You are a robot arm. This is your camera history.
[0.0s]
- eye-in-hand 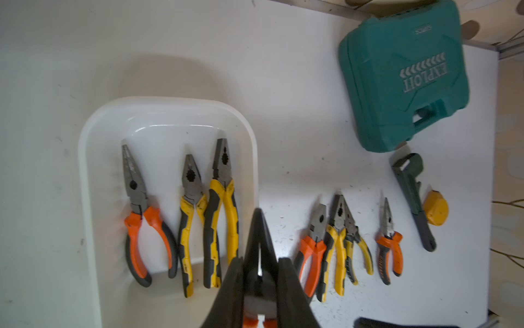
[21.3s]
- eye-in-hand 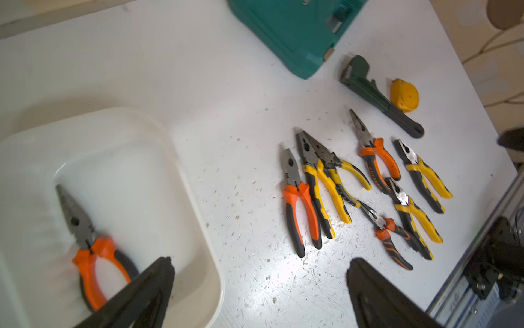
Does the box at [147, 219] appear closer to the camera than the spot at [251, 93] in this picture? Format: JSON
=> {"answer": true}
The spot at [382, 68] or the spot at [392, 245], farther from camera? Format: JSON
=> {"answer": "spot at [382, 68]"}
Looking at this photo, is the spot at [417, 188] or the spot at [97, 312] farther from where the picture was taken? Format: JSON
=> {"answer": "spot at [417, 188]"}
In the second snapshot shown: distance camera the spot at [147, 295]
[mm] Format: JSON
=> {"answer_mm": 74}
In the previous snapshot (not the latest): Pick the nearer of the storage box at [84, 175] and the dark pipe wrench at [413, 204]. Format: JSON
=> {"answer": "storage box"}
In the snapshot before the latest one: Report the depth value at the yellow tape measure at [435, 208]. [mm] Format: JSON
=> {"answer_mm": 393}
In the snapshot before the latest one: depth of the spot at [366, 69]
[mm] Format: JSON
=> {"answer_mm": 279}
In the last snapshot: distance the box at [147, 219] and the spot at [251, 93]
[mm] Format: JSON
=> {"answer_mm": 233}
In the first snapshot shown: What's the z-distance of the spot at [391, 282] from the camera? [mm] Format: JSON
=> {"answer_mm": 390}
